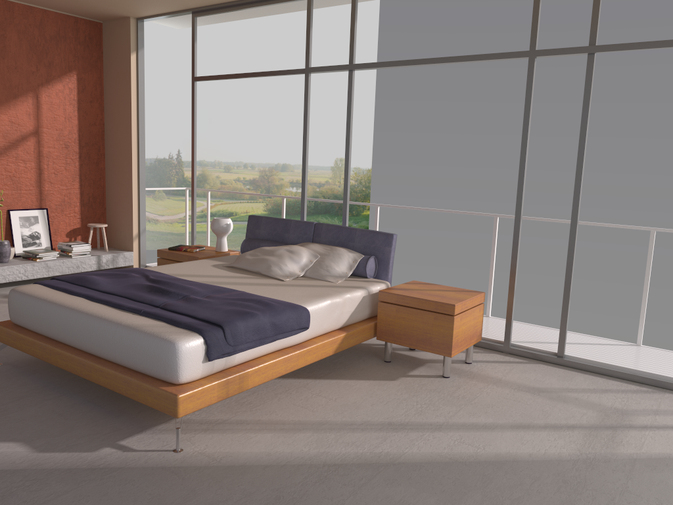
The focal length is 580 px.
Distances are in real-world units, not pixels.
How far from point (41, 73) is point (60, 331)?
4501 mm

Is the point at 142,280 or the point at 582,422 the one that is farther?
the point at 142,280

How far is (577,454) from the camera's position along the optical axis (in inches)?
124

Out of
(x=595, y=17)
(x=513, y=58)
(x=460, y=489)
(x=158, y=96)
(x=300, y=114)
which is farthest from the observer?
(x=300, y=114)

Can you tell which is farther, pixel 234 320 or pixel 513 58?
pixel 513 58

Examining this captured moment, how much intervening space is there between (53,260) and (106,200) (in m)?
1.30

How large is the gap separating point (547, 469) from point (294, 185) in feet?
74.1

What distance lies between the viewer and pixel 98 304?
12.1ft

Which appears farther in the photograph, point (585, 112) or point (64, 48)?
point (64, 48)

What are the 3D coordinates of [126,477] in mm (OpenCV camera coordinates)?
(-995, 1063, 2761)

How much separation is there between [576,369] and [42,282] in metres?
4.05

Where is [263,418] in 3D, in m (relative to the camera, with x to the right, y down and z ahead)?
(-0.43, 0.98, 3.44)

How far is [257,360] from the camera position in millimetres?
3539

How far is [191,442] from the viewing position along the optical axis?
3.12m

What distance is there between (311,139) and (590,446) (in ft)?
74.1

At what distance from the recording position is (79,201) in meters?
7.44

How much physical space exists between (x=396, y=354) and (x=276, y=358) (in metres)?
1.43

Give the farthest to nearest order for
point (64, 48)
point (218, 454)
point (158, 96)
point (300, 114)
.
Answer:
point (300, 114) > point (158, 96) > point (64, 48) > point (218, 454)

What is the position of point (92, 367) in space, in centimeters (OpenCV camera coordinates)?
(-142, 67, 340)

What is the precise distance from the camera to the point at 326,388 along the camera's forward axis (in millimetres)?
3932

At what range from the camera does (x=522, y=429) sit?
11.3 feet

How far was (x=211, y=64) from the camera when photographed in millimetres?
23385

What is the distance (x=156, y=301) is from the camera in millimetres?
3660
